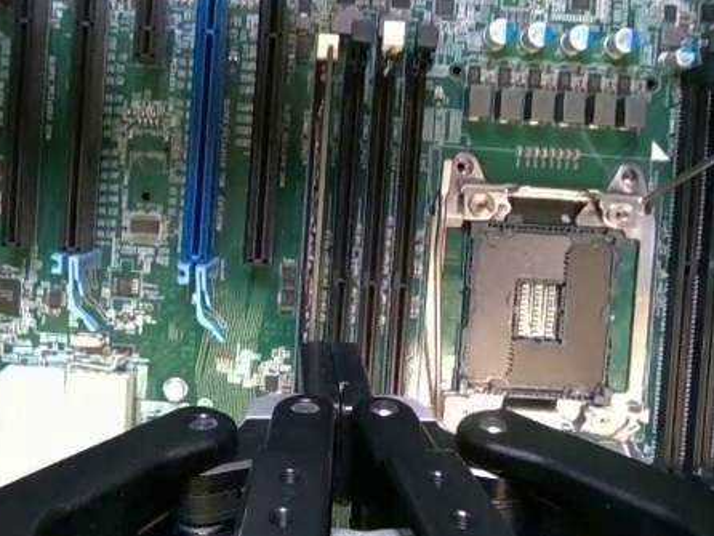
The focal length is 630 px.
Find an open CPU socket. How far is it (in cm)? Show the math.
Location: (540, 300)
Edge pixels: (538, 407), (553, 189)
Apparent size = √((553 - 538)² + (407 - 189)²) = 219 px
Physical size ≈ 7.4 cm
Distance = focal length · physical size / apparent size = 630 · 7.4 / 219 = 21.3 cm
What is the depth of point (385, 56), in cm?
20.3
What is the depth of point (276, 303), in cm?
21.5
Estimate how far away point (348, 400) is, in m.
0.12
